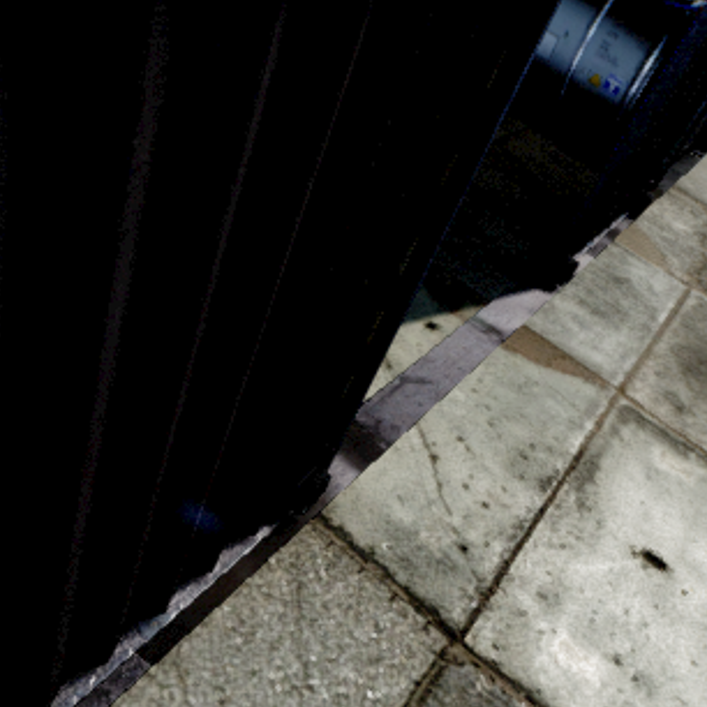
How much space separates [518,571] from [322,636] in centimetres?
199

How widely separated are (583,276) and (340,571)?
23.1 ft

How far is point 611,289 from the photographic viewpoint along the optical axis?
11.1 metres

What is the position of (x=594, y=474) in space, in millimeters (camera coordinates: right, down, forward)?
(2533, 1303, 7657)

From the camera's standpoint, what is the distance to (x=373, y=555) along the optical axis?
5.89 m

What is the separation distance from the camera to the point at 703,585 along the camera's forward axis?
6949 mm

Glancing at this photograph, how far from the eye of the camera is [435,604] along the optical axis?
574 centimetres

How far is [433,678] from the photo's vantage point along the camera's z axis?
524cm

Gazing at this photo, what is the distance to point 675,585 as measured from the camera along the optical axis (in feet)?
22.4

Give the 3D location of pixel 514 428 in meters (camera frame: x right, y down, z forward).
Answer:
(1.70, 0.83, 7.77)

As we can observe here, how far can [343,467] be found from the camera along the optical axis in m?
6.44

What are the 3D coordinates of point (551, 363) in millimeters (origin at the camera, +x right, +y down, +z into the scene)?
(2403, 167, 8971)

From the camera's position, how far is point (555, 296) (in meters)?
10.3

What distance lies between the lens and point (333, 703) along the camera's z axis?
485cm

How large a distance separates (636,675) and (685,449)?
347 centimetres
